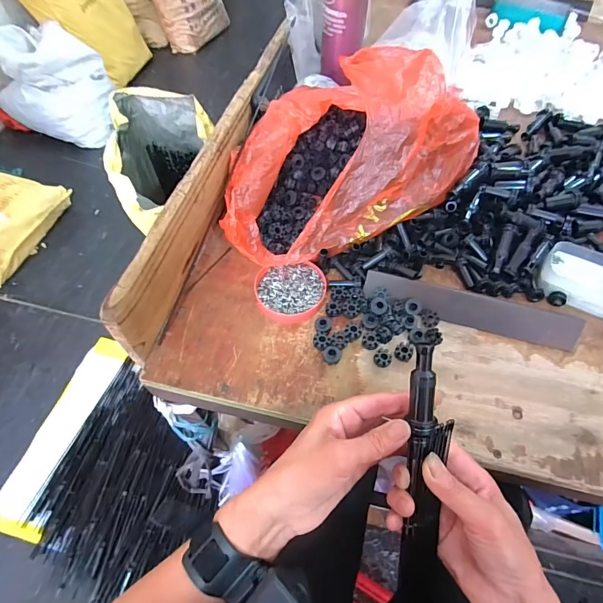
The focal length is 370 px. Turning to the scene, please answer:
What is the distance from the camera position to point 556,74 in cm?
72.2

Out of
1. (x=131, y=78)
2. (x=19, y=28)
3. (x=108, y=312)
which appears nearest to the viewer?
(x=108, y=312)

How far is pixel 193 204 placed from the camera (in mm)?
434

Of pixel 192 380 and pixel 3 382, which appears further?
pixel 3 382

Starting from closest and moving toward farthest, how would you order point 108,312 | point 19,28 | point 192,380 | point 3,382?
1. point 108,312
2. point 192,380
3. point 3,382
4. point 19,28

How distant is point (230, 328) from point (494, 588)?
1.084 ft

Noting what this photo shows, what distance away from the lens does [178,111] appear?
2.708 ft

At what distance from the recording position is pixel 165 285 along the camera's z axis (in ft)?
1.326

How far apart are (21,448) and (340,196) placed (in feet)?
4.049

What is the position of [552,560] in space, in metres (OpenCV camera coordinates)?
(0.666, 0.689, 0.880)

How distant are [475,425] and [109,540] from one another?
944 millimetres

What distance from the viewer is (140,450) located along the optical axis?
3.191 ft

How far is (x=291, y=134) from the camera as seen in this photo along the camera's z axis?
1.587ft

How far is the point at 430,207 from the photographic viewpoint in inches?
18.04

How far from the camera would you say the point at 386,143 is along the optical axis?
1.335ft

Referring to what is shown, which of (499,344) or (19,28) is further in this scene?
(19,28)

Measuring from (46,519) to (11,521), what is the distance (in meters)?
0.095

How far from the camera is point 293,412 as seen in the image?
0.365 m

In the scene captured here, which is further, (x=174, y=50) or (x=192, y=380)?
(x=174, y=50)

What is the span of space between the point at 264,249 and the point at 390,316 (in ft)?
0.577

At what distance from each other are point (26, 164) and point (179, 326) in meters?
1.892

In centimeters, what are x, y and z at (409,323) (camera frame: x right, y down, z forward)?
(12.2, 2.7, 41.3)

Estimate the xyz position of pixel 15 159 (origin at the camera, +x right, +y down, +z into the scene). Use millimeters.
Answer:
(-1292, -624, 1840)
